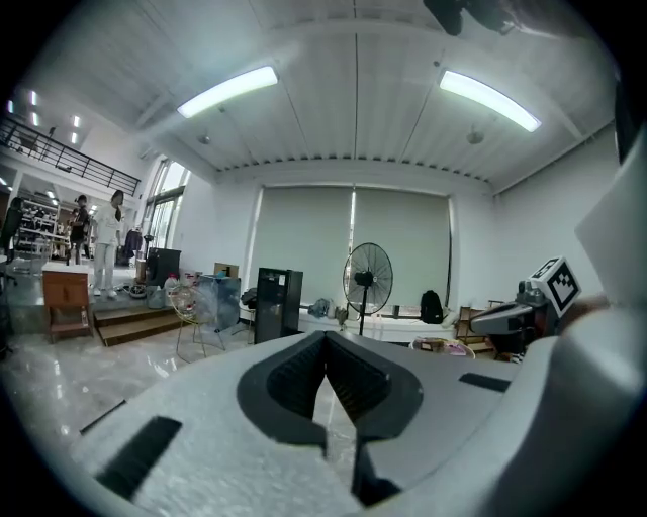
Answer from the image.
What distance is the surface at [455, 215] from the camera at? roughly 7.1 ft
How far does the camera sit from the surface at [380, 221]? roughly 8.1 ft
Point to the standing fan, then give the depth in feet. [367, 278], 5.6 ft
